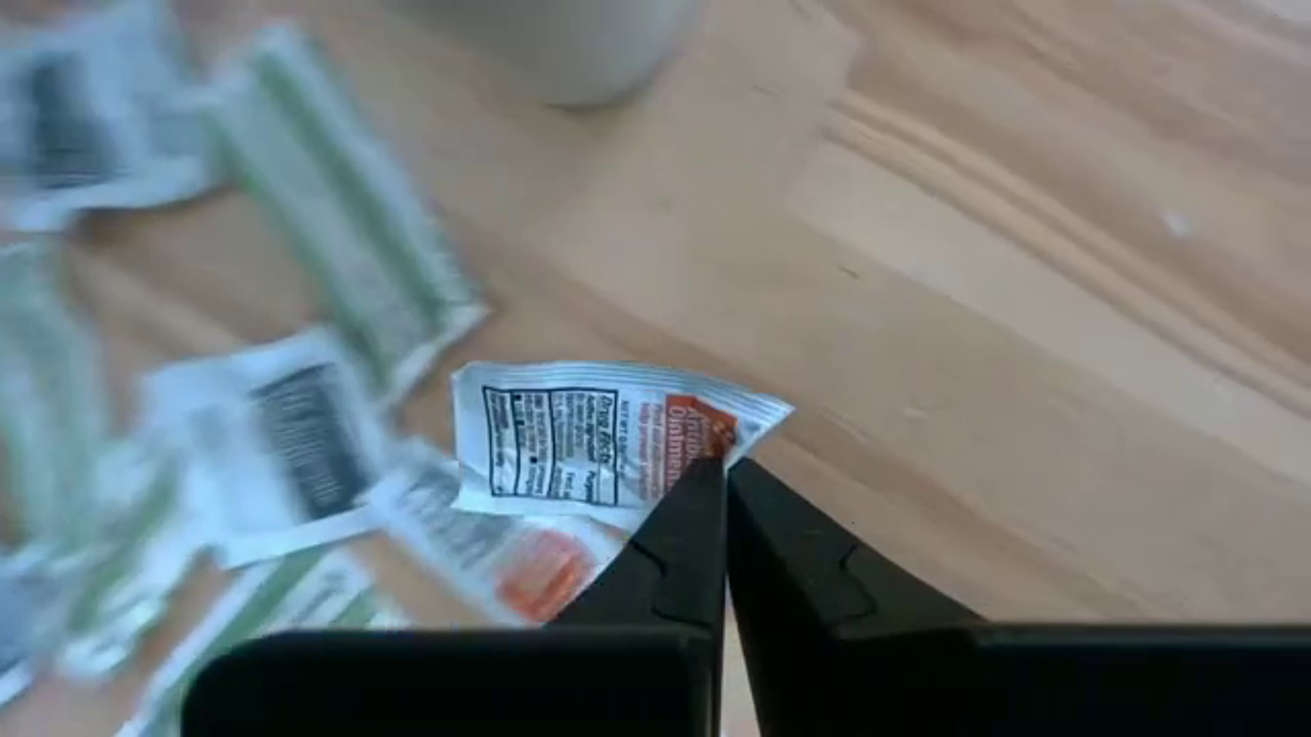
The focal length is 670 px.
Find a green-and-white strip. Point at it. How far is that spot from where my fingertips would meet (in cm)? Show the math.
Where the fingertips would meet: pixel (734, 481), depth ≈ 10.9 cm
Green-and-white strip: pixel (308, 156), depth ≈ 15.6 cm
Ahead = object depth - fingertip depth = 15.6 - 10.9 = 4.7 cm
Right of the fingertips ≈ -9.6 cm
Down from the fingertips ≈ -6.9 cm
Straight-line distance = √(ahead² + right² + down²) = √(4.7² + (-9.6)² + (-6.9)²) = 12.7 cm
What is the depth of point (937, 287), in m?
0.140
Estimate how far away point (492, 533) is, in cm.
15.9
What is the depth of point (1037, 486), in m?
0.142
